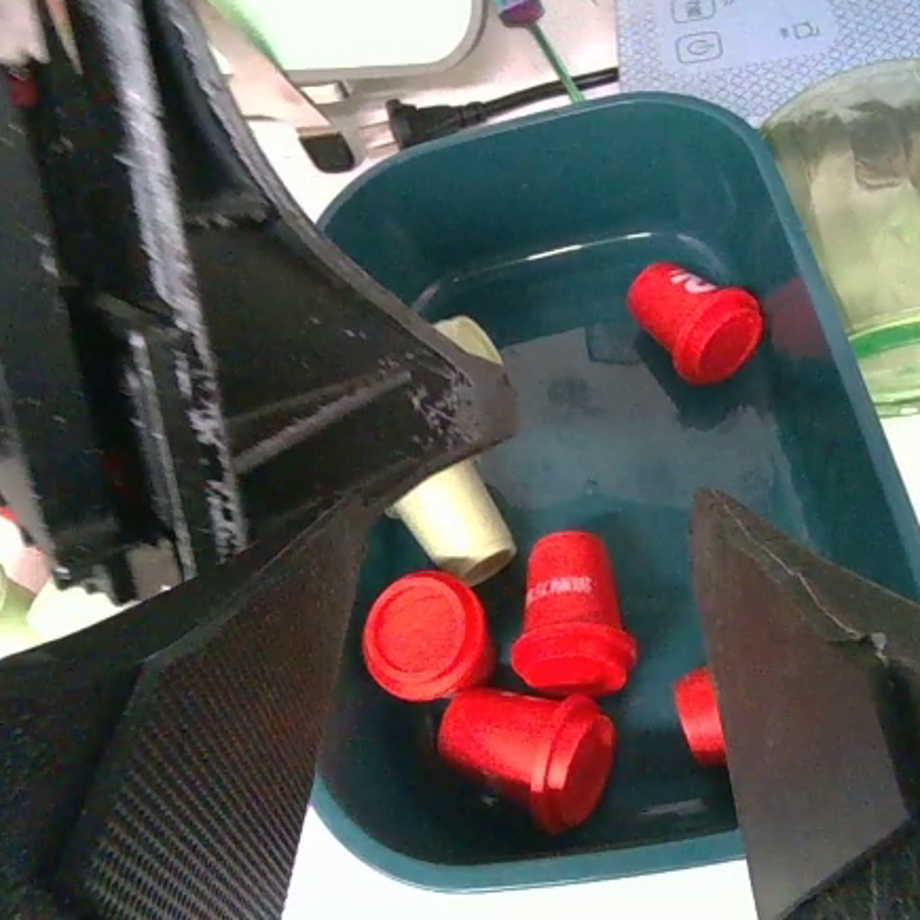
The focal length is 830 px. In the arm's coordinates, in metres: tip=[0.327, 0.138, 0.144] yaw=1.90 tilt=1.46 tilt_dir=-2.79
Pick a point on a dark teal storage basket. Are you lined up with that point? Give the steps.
Dark teal storage basket: at (523, 223)
Going straight down, the gripper lands at: (602, 684)
Offset right in the picture ≈ -0.020 m
Offset up in the picture ≈ 0.181 m
Picture right, in the arm's axes = (cos(yaw), sin(yaw)) = (cos(1.90), sin(1.90)) = (-0.323, 0.946)
Picture up, in the arm's axes = (-sin(yaw), cos(yaw)) = (-0.946, -0.323)
Move = offset right · picture right + offset up · picture up = -0.020 · (-0.323, 0.946) + 0.181 · (-0.946, -0.323) = (-0.165, -0.077) m
Goal = tip + move = (0.327, 0.138) + (-0.165, -0.077) = (0.162, 0.061) m
Length of the move = √((-0.165)² + (-0.077)²) = 0.182 m
Lined up (within 0.02 m)? 0.182 ≥ 0.02, so no
